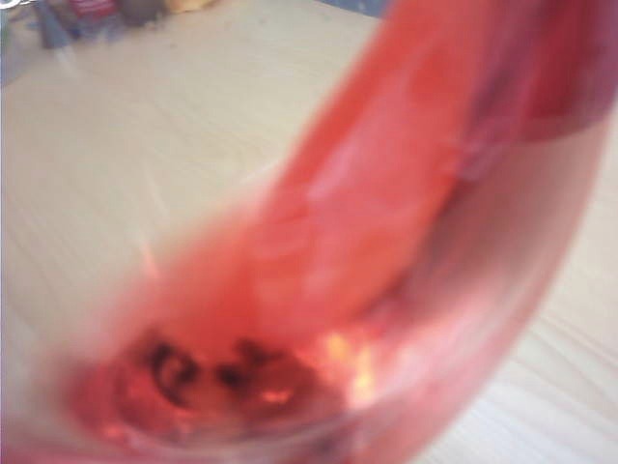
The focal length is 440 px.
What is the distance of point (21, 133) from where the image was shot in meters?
0.525

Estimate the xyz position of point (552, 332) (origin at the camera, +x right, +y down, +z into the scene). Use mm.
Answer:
(140, 60, 259)

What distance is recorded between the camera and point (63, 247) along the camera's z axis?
359 millimetres

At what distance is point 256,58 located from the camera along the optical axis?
64.0 cm

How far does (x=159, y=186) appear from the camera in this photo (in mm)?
414

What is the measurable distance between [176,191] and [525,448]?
13.00 inches

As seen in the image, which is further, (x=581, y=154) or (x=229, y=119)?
(x=229, y=119)

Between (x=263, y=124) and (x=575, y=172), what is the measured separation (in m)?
0.307

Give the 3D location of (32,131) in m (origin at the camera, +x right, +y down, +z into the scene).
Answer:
(-0.336, -0.117, 0.524)

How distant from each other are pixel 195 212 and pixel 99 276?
9.1 centimetres

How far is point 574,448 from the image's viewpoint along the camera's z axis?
0.211 m

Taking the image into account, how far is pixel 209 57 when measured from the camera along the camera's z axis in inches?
25.91

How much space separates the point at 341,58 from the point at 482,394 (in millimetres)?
499

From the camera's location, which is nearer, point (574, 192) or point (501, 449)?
point (501, 449)

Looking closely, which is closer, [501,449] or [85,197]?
[501,449]

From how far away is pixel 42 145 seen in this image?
19.53 inches

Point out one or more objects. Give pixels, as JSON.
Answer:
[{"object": "blurred red bowl", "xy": [367, 250]}]

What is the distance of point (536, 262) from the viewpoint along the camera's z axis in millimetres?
296
